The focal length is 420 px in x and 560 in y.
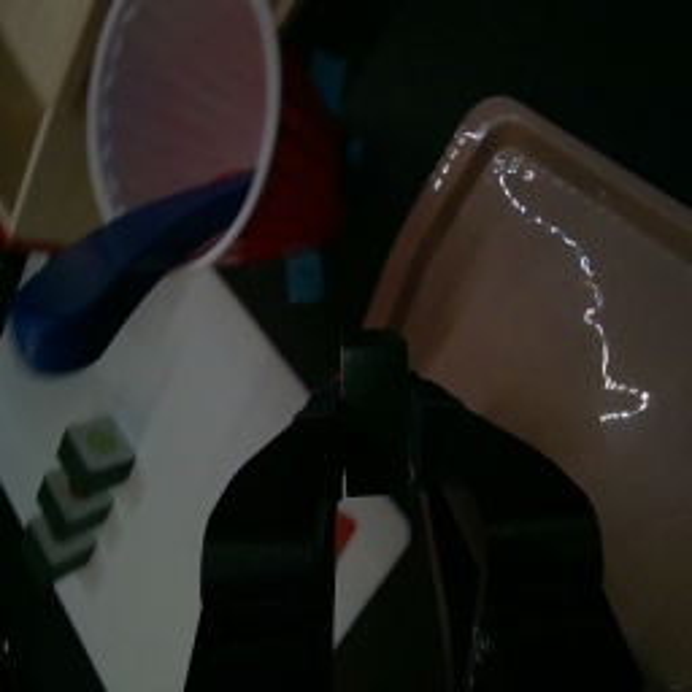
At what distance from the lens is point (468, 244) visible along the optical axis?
8.21 inches

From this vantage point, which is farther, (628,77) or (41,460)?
(41,460)

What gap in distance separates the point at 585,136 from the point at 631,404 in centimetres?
9.1

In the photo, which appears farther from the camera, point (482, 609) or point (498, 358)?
point (498, 358)

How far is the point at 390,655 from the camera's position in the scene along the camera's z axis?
241 mm

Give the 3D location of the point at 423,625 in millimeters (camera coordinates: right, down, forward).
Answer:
(41, 115, 231)

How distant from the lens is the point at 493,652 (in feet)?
0.236

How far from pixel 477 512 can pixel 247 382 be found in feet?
0.692

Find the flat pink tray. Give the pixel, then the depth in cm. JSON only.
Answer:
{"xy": [569, 298], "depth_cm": 19.2}

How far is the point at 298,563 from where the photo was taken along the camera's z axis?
0.230ft

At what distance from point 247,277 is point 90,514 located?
197 millimetres

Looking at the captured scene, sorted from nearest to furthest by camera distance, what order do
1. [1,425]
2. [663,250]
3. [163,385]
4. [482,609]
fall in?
1. [482,609]
2. [663,250]
3. [163,385]
4. [1,425]

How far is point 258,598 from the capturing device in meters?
0.070

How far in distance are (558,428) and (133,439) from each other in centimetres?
28.7

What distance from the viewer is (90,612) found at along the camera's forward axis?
1.163ft

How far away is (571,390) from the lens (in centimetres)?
19.3

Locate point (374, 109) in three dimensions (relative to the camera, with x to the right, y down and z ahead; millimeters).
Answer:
(14, -95, 226)

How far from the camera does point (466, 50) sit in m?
0.204
